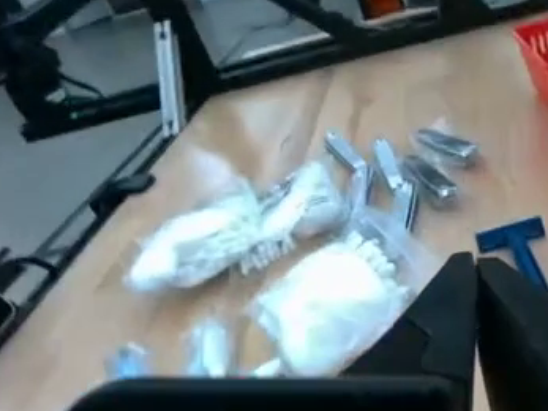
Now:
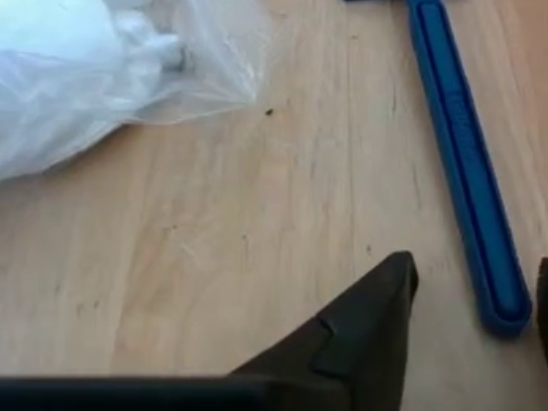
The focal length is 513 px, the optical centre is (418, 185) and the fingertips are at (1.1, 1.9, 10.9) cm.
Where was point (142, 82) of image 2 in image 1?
[396, 309]
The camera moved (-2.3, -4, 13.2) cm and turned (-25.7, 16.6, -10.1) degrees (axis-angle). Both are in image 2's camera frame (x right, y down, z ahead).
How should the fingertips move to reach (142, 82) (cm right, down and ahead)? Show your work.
Same point in image 1: (396, 309)
Lens distortion: small
Without the rotation = (396, 309) rotated by (25.7, -16.6, 10.1) degrees = (237, 55)
Shift in x = 237 − 142 = 95 px
Pixels from centre = 237 − 418 = -181 px
Depth = (focal length × move right − pixels from centre × move ahead) ÷ shift = (513 × (-2.3) − (-181) × 13.2) ÷ 95 = (-1179.9 − (-2389.2)) ÷ 95 = 1209.3 ÷ 95 = 12.7 cm
Right of the camera = (x − centre x) × depth ÷ focal length = (142 − 418) × 12.7 ÷ 513 = -6.8 cm
Down from the camera = (y − centre y) × depth ÷ focal length = (82 − 185) × 12.7 ÷ 513 = -2.5 cm
Offset = (right, down, depth) − fingertips = (-6.8, -2.5, 12.7) − (1.1, 1.9, 10.9) = (-7.9, -4.4, 1.8) cm
Is that point where the fingertips would close? no
